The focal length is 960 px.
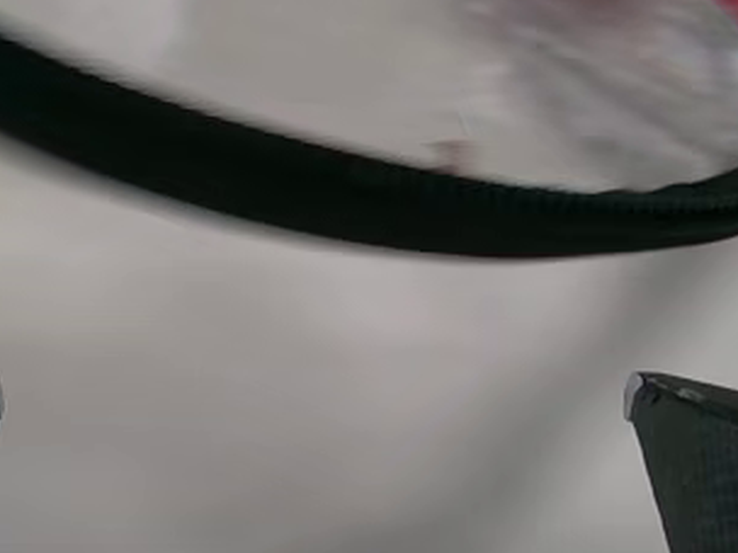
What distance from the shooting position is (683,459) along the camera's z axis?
9.6 centimetres

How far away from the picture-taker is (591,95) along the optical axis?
0.183 metres

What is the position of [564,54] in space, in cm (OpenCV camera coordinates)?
(3.5, -4.1, 18.9)

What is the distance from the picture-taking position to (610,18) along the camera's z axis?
195 mm

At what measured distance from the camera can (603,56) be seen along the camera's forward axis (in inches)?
7.44

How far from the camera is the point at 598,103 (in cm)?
18.2

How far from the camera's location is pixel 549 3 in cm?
19.6

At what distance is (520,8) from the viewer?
0.639 feet

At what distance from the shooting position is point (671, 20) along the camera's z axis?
0.196 meters

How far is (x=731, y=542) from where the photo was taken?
0.285 ft
